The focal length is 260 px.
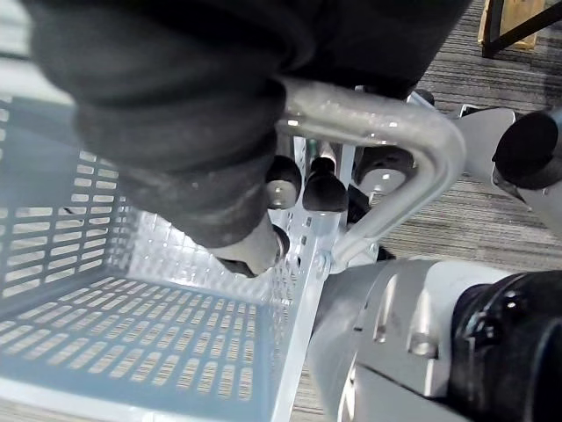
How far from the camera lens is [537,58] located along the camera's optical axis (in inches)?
23.81

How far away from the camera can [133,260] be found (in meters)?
0.37

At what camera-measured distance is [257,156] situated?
66 millimetres

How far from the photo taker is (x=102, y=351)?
219mm

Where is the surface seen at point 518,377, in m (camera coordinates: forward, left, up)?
(0.077, -0.073, -0.047)

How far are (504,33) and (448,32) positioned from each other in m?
0.74

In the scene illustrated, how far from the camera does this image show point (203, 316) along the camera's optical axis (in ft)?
1.00

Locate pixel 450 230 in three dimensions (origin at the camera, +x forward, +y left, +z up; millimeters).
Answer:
(657, -436, -23)

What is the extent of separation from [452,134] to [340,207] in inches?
2.14

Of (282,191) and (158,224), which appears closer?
(282,191)

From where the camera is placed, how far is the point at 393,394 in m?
0.11

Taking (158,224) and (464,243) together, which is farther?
(464,243)

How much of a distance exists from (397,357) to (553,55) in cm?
90.0

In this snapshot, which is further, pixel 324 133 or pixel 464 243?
pixel 464 243

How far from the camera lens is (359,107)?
0.07 meters

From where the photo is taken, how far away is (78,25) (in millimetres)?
41

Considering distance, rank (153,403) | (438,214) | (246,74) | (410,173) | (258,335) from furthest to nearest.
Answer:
1. (438,214)
2. (258,335)
3. (153,403)
4. (410,173)
5. (246,74)

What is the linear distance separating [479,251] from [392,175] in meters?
0.76

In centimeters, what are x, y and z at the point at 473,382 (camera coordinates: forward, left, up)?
(9.0, -6.9, -5.5)

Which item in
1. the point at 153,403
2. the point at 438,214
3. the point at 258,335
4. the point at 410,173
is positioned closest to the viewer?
the point at 410,173

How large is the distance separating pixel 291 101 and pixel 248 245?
4.7 centimetres

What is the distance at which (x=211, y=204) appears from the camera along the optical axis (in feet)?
0.23

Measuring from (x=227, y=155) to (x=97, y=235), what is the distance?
0.34m
